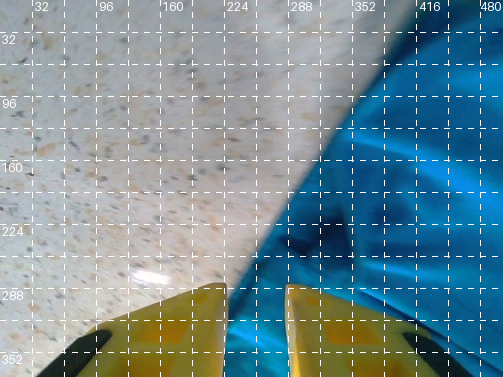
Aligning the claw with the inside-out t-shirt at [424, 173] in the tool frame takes 6.5 cm to the right and 2.5 cm up.
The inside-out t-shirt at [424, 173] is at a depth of 11.7 cm.
